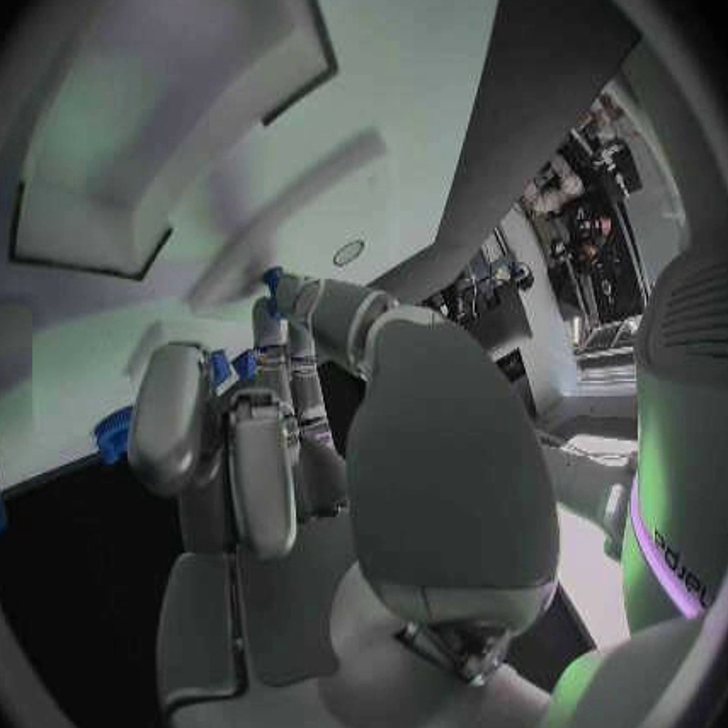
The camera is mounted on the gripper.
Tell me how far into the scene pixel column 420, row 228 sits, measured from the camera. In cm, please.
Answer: 18.4 cm from the camera.
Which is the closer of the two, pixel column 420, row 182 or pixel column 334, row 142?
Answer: The closer one is pixel column 334, row 142.
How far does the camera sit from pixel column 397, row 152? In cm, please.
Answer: About 8.8 cm from the camera.
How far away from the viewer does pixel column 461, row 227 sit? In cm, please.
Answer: It's roughly 24.0 cm from the lens.
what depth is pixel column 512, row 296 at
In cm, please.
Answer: About 132.9 cm from the camera.
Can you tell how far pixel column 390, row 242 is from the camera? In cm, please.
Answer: Depth: 17.5 cm.
